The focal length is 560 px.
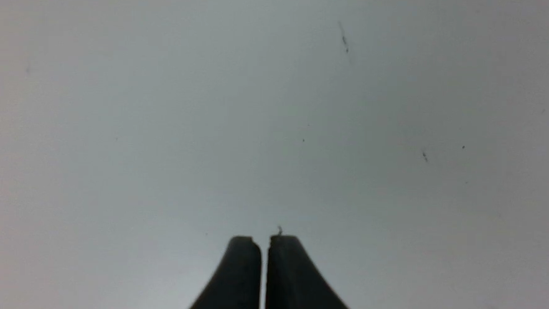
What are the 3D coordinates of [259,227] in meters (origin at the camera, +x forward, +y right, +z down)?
(0.283, -0.007, 0.036)

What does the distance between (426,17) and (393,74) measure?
0.03 metres

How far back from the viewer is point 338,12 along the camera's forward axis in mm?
291

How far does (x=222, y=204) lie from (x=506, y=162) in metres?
0.14

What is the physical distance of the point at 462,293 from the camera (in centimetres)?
27.6

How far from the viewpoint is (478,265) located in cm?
27.7

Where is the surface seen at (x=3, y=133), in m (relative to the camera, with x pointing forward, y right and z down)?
(0.292, -0.143, -0.011)

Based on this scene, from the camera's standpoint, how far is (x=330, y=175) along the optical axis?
0.28m

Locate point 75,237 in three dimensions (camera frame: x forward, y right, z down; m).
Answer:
(0.285, -0.102, 0.043)

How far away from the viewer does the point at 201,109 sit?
28.9cm

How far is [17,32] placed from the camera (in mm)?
296

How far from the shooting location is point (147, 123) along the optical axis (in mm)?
290

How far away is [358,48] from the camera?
0.949 feet

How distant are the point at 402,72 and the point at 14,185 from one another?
208mm

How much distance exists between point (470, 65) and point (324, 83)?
0.239 feet

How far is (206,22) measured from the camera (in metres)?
0.29

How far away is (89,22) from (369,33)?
5.82 inches

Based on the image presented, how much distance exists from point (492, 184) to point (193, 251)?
0.495ft
